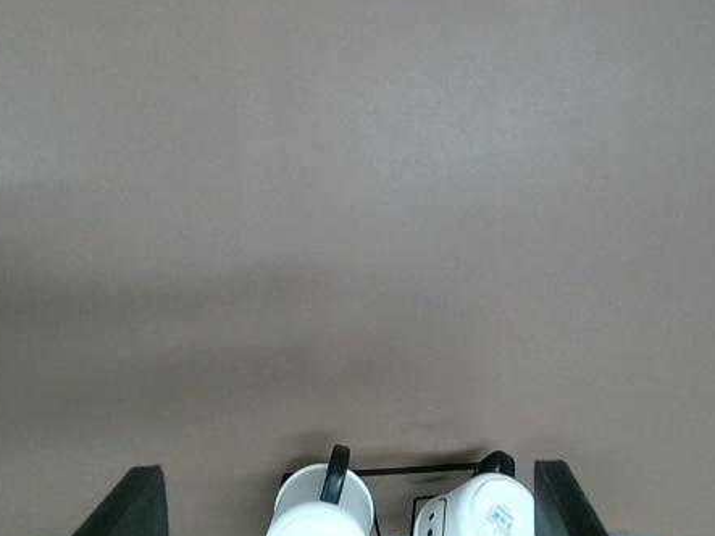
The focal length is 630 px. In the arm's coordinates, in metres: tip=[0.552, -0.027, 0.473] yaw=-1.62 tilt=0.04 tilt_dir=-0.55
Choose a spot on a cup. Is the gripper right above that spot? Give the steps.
Cup: at (318, 535)
Spot straight below the gripper: (369, 266)
Error right in the image ≈ -0.043 m
Error up in the image ≈ -0.201 m
Image right, in the arm's axes = (cos(yaw), sin(yaw)) = (cos(-1.62), sin(-1.62)) = (-0.049, -0.999)
Image up, in the arm's axes = (-sin(yaw), cos(yaw)) = (0.999, -0.049)
Move = error right * image right + error up * image up = -0.043 * (-0.049, -0.999) + (-0.201) * (0.999, -0.049) = (-0.199, 0.053) m
Goal = tip + move = (0.552, -0.027) + (-0.199, 0.053) = (0.353, 0.026) m
Distance to move = sqrt((-0.199)^2 + 0.053^2) = 0.206 m
Lined up (within 0.02 m)? 0.206 >= 0.02, so no
